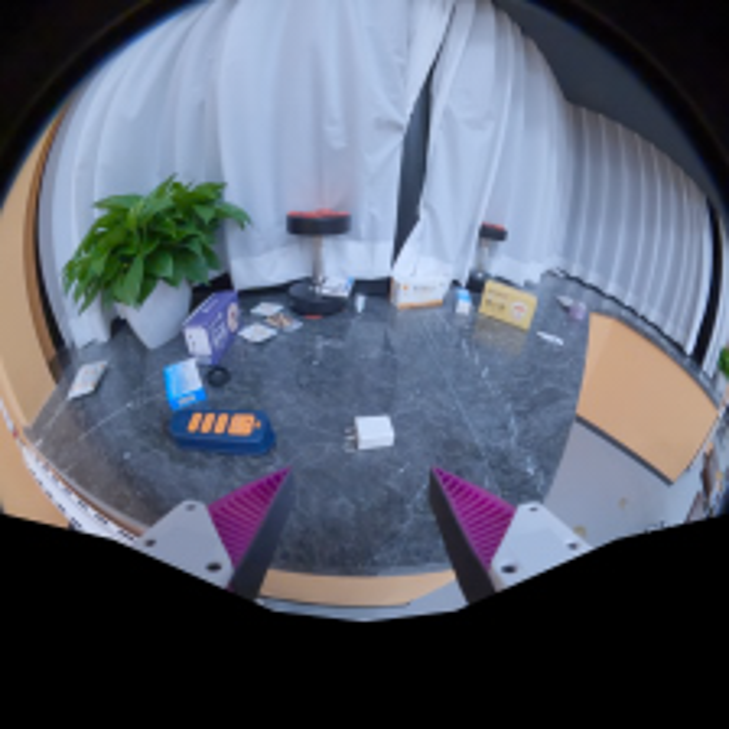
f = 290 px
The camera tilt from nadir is 54°.
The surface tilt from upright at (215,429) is 86°.
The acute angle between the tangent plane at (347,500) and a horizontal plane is 0°.
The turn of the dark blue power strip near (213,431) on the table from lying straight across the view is 7°.
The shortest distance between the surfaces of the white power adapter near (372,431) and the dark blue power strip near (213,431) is 12 cm.
